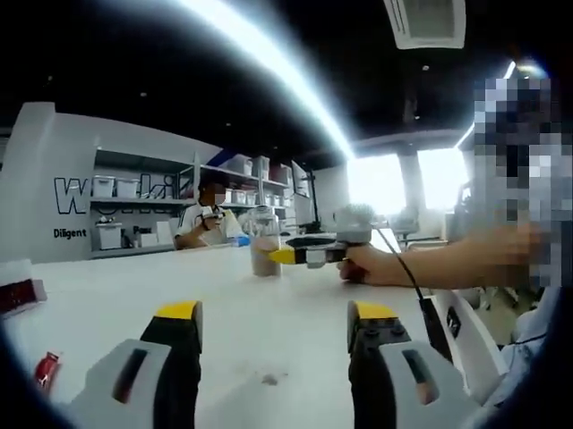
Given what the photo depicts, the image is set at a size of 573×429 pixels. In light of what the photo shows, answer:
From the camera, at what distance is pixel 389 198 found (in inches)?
180.86

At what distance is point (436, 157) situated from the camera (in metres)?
3.848

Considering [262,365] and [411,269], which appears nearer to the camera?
[262,365]

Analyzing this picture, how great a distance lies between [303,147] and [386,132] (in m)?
2.176

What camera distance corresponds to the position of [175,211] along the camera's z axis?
8.764 feet

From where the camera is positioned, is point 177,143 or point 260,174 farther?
point 260,174

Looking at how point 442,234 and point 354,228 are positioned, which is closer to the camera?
point 354,228

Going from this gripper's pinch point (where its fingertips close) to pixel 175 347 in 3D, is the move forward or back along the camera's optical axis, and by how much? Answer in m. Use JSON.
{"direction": "back", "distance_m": 0.069}

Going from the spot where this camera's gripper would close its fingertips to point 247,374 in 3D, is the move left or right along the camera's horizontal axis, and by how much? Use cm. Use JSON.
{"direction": "left", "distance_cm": 2.6}

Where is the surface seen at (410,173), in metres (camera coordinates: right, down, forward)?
(3.646, -1.202, 4.311)

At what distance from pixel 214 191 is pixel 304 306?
1.293 meters

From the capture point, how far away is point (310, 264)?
0.976 feet

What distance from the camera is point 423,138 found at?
3.806 m

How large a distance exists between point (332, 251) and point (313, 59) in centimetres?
258.4

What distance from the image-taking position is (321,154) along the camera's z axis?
15.923 feet

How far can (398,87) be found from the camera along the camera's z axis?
2.130 meters

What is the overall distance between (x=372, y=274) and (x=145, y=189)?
9.686 feet

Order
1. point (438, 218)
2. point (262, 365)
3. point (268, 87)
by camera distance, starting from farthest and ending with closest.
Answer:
point (438, 218) > point (268, 87) > point (262, 365)

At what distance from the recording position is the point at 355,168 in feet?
16.708

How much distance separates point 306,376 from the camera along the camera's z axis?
11.0 cm

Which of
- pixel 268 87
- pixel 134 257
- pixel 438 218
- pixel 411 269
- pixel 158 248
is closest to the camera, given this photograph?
pixel 411 269

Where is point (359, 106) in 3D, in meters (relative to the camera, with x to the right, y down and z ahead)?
(1.501, -2.108, 2.950)

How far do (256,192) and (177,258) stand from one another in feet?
10.520

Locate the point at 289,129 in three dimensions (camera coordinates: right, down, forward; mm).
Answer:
(176, -1867, 3726)

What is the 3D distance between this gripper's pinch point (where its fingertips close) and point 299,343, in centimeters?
9.3

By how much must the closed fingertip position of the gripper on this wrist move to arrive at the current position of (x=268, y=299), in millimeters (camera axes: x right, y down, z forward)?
(-20, 90, 171)

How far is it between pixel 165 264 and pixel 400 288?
75.0cm
